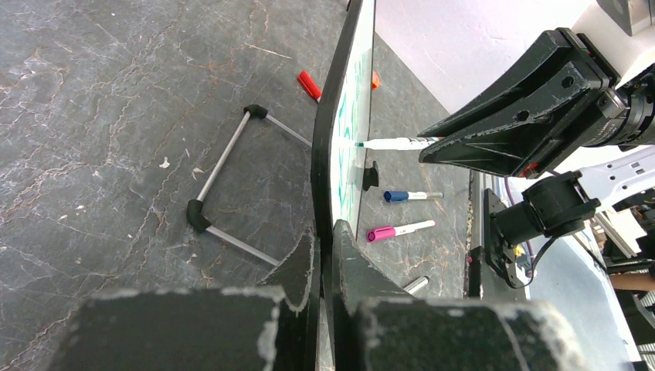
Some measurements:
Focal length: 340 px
Operator: Locate a marker with one point.
Robot: (398, 143)
Operator: closest to cam between the spot at (235, 69) and the spot at (453, 235)?
Robot: The closer one is the spot at (235, 69).
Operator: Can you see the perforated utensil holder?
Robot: no
